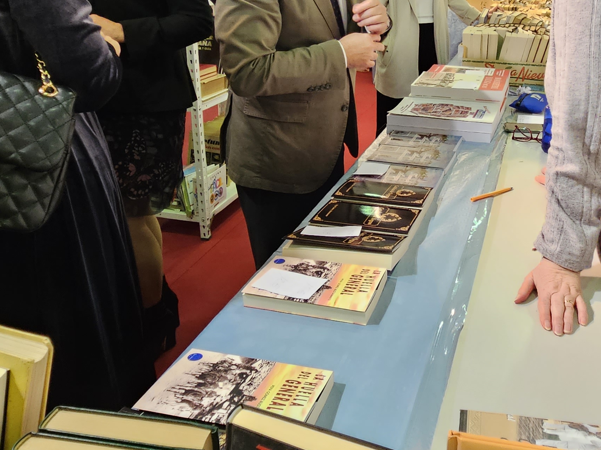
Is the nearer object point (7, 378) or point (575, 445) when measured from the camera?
point (575, 445)

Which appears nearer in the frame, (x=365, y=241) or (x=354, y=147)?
(x=365, y=241)

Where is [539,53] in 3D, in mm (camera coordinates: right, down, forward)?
(1195, -855, 2906)

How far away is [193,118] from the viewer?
3323 millimetres

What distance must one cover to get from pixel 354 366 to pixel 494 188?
84cm

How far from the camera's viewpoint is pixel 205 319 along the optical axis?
9.58 feet

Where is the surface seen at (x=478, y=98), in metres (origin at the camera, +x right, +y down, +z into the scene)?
(0.67, -0.48, 2.24)

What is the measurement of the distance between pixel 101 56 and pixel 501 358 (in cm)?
87

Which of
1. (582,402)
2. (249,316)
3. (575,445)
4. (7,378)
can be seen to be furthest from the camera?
(249,316)

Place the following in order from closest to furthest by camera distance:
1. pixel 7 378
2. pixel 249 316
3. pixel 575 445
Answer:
1. pixel 575 445
2. pixel 7 378
3. pixel 249 316

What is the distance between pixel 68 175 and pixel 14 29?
0.30 metres

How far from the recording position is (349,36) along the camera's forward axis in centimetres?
173

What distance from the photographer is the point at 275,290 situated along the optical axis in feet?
3.89

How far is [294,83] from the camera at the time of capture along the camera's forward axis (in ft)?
5.35

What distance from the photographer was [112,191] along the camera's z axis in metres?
1.38

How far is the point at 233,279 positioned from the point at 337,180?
1256 millimetres

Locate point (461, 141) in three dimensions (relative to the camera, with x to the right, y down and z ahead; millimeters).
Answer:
(535, -278, 1995)

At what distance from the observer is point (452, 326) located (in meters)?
1.11

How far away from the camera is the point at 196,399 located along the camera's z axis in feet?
3.11

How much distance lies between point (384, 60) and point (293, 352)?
271 cm

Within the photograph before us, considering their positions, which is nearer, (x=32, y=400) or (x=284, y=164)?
(x=32, y=400)

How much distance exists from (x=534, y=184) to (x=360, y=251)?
2.15ft

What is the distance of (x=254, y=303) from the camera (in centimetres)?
119
